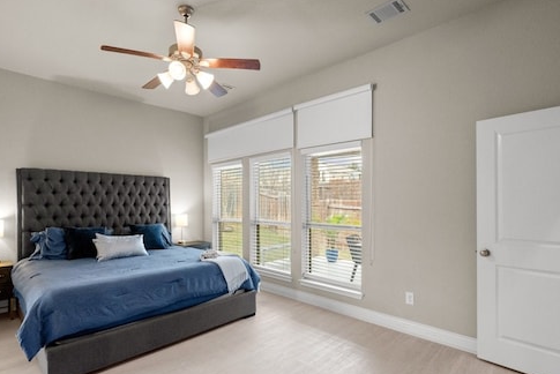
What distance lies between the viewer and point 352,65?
371cm

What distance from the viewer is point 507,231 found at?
2587 mm

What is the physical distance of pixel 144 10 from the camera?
2.72 m

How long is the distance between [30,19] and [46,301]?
8.00 ft

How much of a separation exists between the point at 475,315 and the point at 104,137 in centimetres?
496

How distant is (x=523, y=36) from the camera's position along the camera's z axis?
8.79 feet

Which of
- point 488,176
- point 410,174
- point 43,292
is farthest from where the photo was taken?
point 410,174

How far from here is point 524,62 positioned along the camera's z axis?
2669 mm

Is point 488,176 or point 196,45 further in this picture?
point 196,45

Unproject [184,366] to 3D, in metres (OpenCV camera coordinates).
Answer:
(-0.78, 1.45, 2.46)

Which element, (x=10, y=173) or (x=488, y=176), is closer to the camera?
(x=488, y=176)

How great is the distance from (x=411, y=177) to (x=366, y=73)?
125 centimetres

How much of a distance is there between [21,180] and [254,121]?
309 cm

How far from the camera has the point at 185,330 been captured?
2.89 metres

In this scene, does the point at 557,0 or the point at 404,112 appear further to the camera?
the point at 404,112

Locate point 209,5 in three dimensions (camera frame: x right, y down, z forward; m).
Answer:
(-0.59, -1.49, 2.67)

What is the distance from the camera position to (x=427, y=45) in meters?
3.17

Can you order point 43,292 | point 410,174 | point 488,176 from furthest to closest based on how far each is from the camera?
point 410,174, point 488,176, point 43,292

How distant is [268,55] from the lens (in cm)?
360

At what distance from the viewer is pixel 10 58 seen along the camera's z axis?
3472 millimetres

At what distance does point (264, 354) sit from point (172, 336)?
2.82 ft

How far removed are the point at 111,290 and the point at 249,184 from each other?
276cm

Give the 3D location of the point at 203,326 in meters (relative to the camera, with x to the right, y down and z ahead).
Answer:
(-0.76, 1.37, 3.04)
